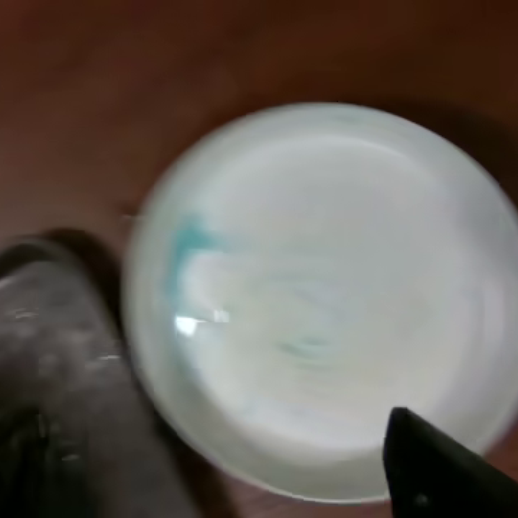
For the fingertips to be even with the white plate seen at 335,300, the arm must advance 13.6 cm.
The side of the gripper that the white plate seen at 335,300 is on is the right.
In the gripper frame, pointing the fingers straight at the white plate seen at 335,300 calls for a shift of 5.9 cm to the right and 4.7 cm down.
